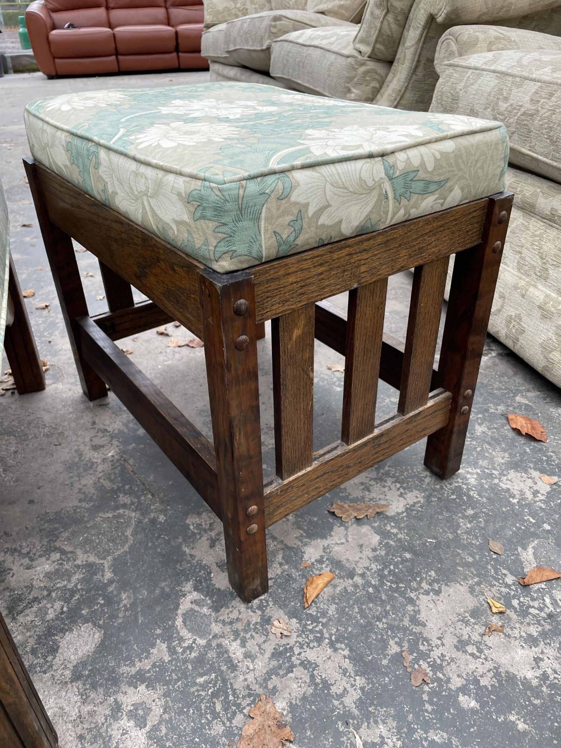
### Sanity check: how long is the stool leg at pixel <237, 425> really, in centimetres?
37

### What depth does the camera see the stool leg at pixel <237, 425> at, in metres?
0.87

